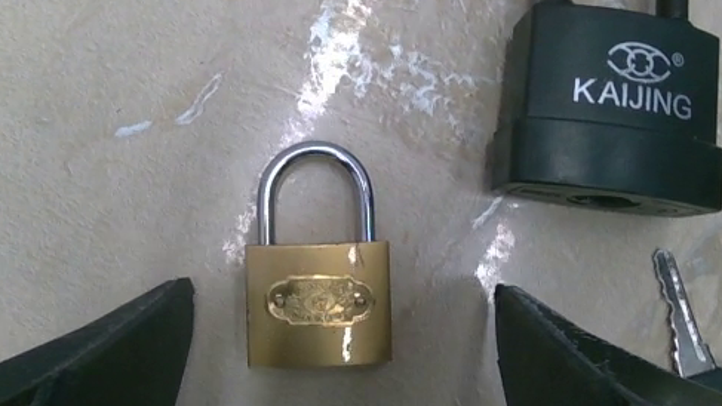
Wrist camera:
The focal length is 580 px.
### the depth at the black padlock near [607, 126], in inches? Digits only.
5.5

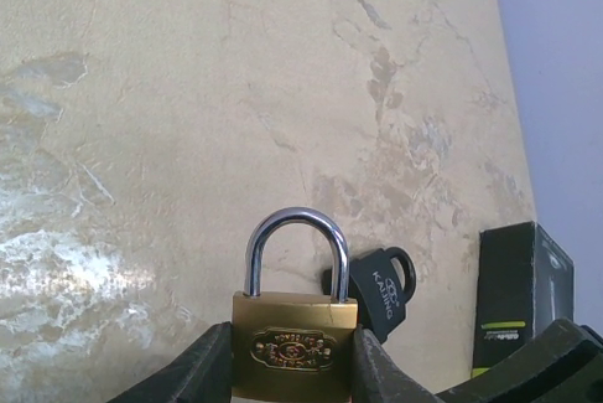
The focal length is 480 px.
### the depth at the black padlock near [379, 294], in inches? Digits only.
11.9

